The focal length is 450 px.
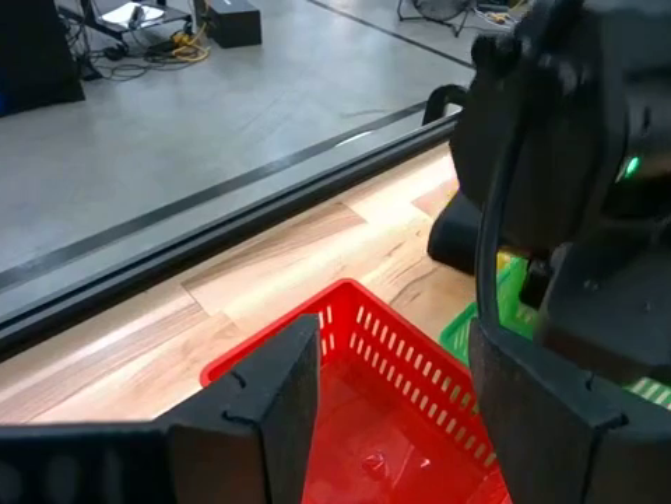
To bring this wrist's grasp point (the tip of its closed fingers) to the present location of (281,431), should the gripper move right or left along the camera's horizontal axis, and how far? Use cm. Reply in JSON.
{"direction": "left", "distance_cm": 2.4}

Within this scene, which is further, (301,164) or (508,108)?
(301,164)

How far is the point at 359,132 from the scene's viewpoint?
2.351 metres

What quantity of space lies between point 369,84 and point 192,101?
3.457 feet

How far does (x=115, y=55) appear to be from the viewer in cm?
273.6

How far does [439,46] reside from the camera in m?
3.361

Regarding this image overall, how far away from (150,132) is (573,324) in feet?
7.671

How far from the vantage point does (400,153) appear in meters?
0.511

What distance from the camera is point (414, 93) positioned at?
9.019 feet

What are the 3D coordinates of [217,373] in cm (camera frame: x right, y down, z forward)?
(-6.3, 6.5, 24.5)

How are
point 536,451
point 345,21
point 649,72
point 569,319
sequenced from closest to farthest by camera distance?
1. point 536,451
2. point 649,72
3. point 569,319
4. point 345,21

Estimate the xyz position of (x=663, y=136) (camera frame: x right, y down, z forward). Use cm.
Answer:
(9.6, -3.4, 12.8)

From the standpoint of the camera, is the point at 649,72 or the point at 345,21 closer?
the point at 649,72

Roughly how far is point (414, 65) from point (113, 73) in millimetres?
1870

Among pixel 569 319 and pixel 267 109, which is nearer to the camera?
pixel 569 319

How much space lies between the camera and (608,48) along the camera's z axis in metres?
0.117

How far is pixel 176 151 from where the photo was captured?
209.7cm

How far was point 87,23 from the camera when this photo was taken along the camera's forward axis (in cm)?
270.8

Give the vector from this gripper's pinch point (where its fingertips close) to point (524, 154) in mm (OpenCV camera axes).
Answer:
(46, -52, 35)

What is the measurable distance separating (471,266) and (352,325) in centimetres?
8.9

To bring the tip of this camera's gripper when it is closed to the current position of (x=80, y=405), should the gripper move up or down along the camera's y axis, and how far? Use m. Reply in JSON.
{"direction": "down", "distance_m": 0.074}

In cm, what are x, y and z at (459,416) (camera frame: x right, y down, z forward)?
(7.3, 9.6, 26.1)

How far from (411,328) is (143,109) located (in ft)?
8.047

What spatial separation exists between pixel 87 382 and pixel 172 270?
10.3 cm

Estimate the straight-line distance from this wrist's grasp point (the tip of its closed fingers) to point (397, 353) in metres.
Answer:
0.178

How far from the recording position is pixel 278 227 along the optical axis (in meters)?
0.418

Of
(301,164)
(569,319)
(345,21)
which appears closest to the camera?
(569,319)
